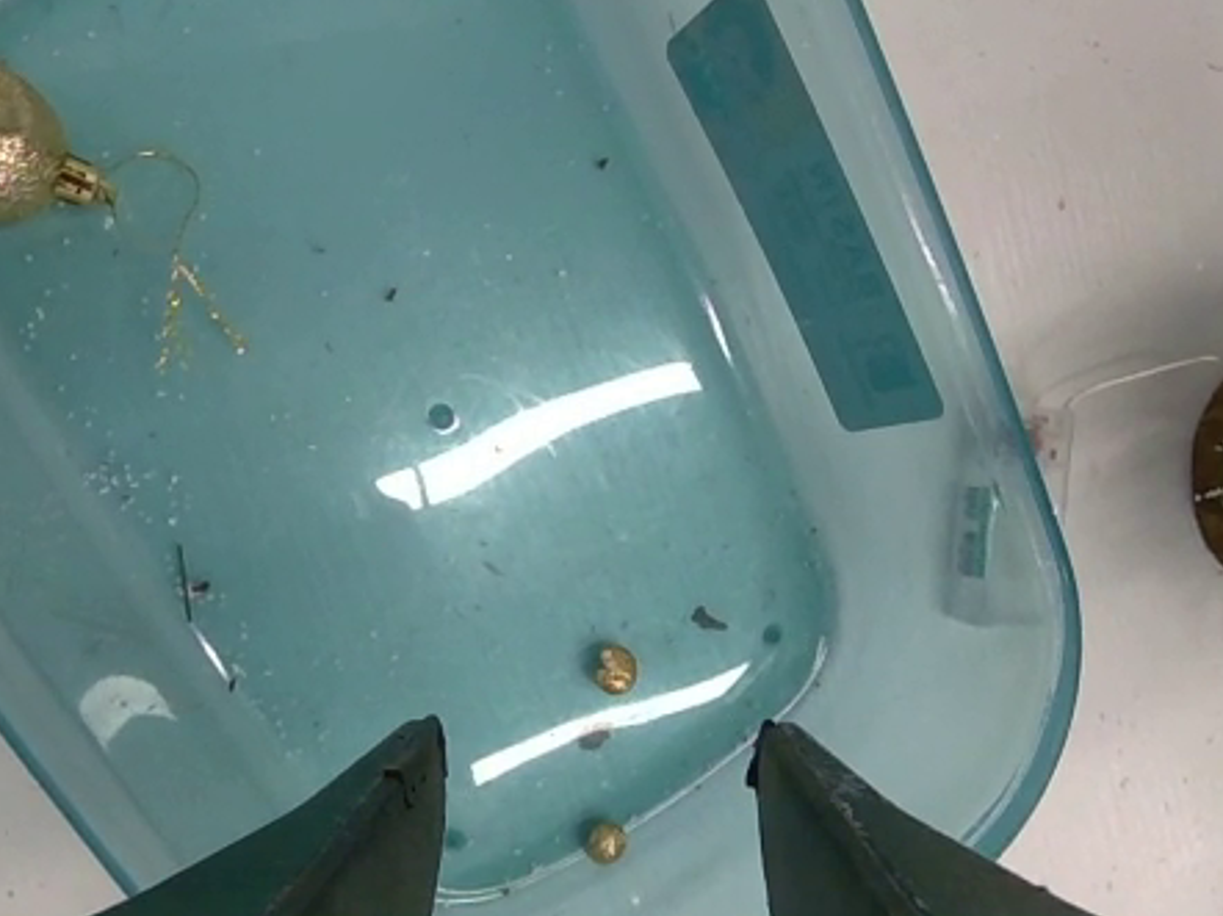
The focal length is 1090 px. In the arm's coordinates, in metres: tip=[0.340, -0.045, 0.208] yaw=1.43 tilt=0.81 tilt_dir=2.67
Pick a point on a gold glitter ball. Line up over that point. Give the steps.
Gold glitter ball: pixel (607, 845)
Going straight down, the gripper lands at: (403, 596)
Offset right in the image ≈ 0.064 m
Offset up in the image ≈ -0.085 m
Image right, in the arm's axes = (cos(yaw), sin(yaw)) = (cos(1.43), sin(1.43)) = (0.140, 0.990)
Image up, in the arm's axes = (-sin(yaw), cos(yaw)) = (-0.990, 0.140)
Move = offset right × image right + offset up × image up = 0.064 × (0.140, 0.990) + (-0.085) × (-0.990, 0.140) = (0.093, 0.051) m
New position = tip + move = (0.340, -0.045) + (0.093, 0.051) = (0.433, 0.006) m
Length of the move = √(0.093² + 0.051²) = 0.106 m
Lined up before moving (within 0.02 m)? 0.106 ≥ 0.02, so no
